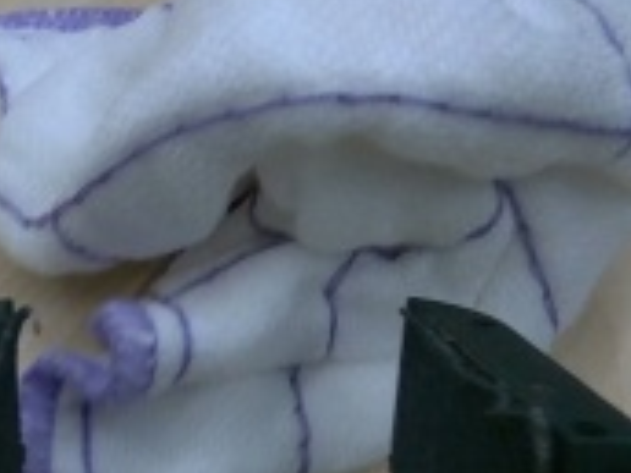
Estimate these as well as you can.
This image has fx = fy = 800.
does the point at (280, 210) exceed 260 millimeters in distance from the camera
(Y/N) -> N.
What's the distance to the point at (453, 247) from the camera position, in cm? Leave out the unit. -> 13
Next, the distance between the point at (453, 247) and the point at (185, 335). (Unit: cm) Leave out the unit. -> 5
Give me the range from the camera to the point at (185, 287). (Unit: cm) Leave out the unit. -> 11
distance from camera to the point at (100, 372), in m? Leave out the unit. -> 0.10
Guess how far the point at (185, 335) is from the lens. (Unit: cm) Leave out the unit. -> 11
